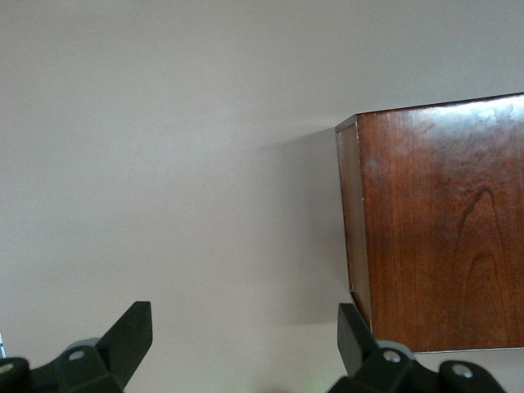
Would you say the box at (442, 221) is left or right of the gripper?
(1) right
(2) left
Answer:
1
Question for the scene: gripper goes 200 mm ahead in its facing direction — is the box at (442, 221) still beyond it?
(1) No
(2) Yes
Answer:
2
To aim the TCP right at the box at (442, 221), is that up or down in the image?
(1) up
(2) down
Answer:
1
